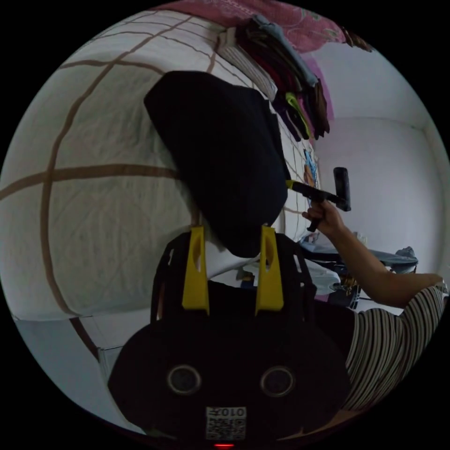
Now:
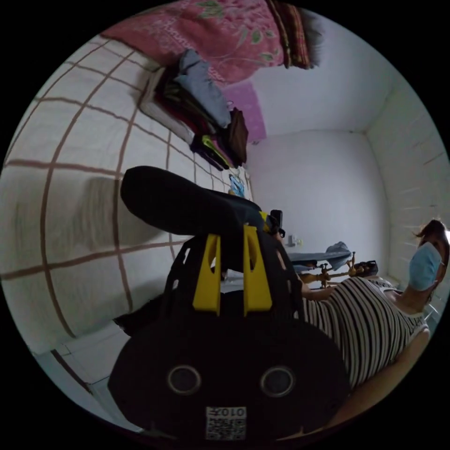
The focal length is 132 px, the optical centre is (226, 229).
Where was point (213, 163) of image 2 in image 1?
[291, 129]
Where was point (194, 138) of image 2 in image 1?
[276, 95]
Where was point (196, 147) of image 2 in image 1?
[278, 105]
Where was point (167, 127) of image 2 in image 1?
[248, 77]
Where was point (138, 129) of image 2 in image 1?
[221, 66]
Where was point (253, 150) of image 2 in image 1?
hidden
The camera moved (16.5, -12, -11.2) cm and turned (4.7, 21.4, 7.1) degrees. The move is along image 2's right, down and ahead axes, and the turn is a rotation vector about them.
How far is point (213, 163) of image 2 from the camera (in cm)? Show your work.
In image 1: (291, 129)
Lens distortion: too large to triangulate
Estimated depth ≈ 85.6 cm
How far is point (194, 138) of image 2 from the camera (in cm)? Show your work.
In image 1: (276, 95)
Lens distortion: too large to triangulate
Estimated depth ≈ 61.0 cm
